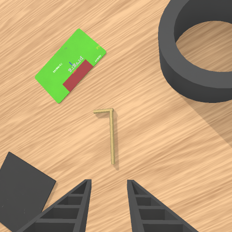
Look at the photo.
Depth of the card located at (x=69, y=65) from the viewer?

Approximately 24.7 centimeters

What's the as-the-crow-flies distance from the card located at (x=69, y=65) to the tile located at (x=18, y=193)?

Approximately 16.5 centimeters

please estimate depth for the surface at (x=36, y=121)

Approximately 24.6 centimeters

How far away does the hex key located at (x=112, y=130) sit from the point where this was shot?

Approximately 21.7 centimeters

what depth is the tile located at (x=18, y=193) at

Approximately 23.3 centimeters

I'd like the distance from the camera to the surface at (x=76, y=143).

Approximately 22.8 centimeters

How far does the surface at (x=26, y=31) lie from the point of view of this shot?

Approximately 27.5 centimeters

